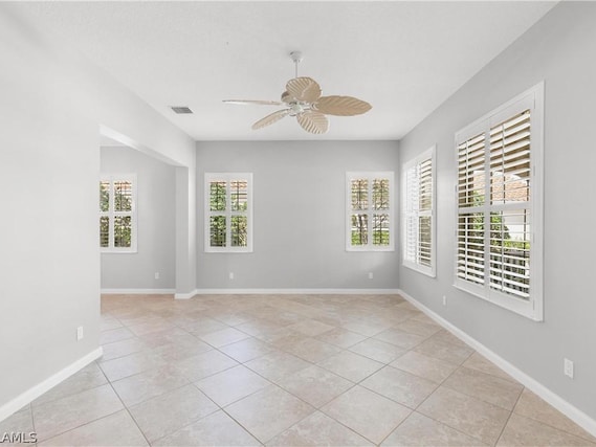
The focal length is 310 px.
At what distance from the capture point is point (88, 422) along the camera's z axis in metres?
2.07

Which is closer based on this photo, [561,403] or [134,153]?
[561,403]

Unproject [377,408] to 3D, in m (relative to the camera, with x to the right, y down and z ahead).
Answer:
(0.58, 1.34, 2.22)

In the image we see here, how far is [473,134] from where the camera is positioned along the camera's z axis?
10.5 ft

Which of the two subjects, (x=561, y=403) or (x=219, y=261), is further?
(x=219, y=261)

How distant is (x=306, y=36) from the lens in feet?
8.29

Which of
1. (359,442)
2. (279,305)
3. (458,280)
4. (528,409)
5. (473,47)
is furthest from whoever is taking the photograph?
(279,305)

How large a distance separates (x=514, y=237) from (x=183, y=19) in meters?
3.22

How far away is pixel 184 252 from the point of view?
215 inches

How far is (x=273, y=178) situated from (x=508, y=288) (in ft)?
13.7

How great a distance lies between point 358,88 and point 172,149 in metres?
2.97

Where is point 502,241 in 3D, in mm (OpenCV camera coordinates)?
(1835, 161, 2750)

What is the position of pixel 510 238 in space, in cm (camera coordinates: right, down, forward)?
(186, 13, 267)

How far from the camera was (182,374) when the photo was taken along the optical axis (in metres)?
2.74

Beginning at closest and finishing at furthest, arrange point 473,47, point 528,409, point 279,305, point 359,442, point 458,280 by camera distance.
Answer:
point 359,442 < point 528,409 < point 473,47 < point 458,280 < point 279,305

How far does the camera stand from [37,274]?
236cm

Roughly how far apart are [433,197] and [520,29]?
2198mm

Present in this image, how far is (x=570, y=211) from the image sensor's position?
2.10 metres

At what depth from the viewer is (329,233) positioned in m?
5.86

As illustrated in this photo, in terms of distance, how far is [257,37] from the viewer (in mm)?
2541

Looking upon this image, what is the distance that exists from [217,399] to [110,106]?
306 centimetres

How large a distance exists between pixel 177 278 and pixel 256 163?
258 centimetres

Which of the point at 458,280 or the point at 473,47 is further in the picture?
the point at 458,280
